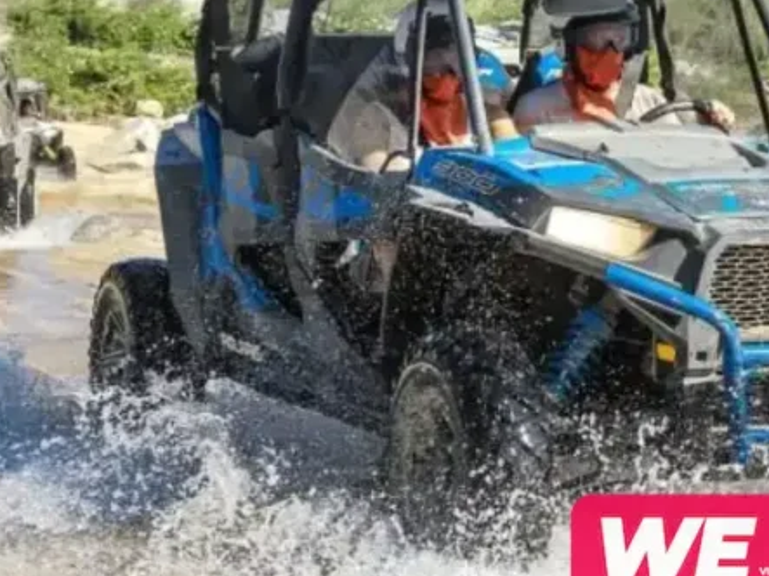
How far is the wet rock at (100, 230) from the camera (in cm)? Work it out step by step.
Edge pixels: (71, 240), (123, 223)
Actual span ≈ 40.4 cm
Span in the image = √((123 − 71)² + (240 − 223)²) = 55 px
Focal length ≈ 2320 px
Distance = focal length × actual span ÷ span in the image = 2320 × 40.4 ÷ 55 = 1704.1 cm
